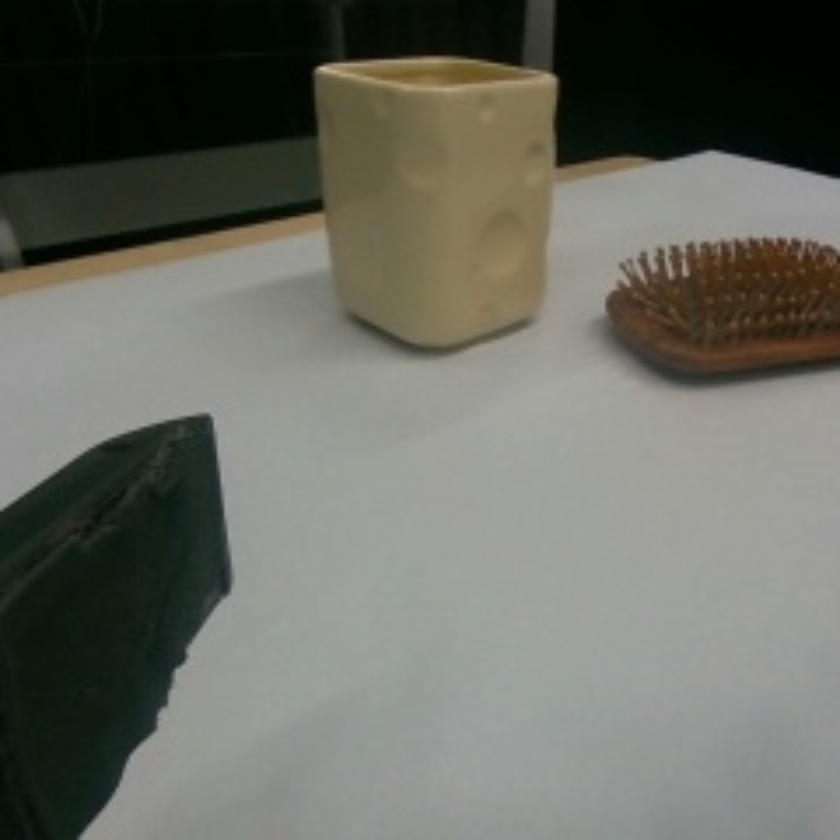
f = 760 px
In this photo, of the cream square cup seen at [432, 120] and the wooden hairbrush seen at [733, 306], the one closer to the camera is the cream square cup.
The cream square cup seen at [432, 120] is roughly 10 centimetres across.
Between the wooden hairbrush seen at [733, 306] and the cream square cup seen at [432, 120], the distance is 15 centimetres.
